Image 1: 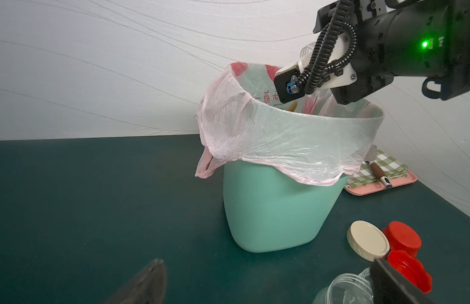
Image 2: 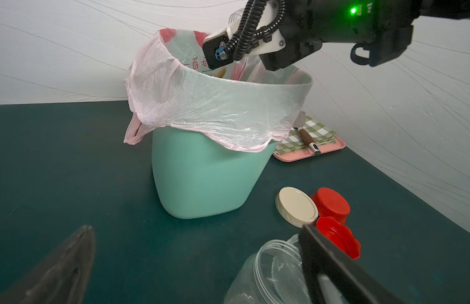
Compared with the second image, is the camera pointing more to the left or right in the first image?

left

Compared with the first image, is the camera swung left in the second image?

no

